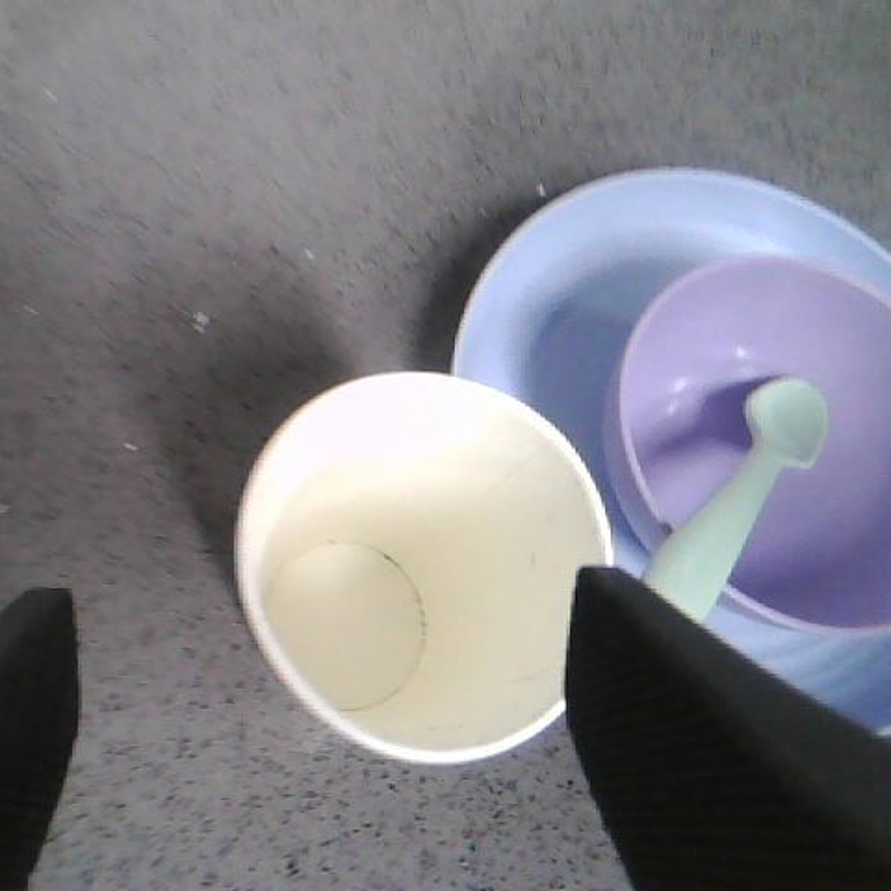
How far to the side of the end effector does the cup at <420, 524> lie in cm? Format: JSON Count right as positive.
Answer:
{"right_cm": 3.3}
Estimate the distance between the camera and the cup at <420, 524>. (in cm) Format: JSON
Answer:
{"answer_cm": 28.1}
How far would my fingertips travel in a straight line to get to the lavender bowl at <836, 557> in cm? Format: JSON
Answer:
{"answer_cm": 28.9}
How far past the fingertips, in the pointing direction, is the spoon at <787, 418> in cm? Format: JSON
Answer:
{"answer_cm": 22.4}
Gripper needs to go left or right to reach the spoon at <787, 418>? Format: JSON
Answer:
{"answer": "right"}
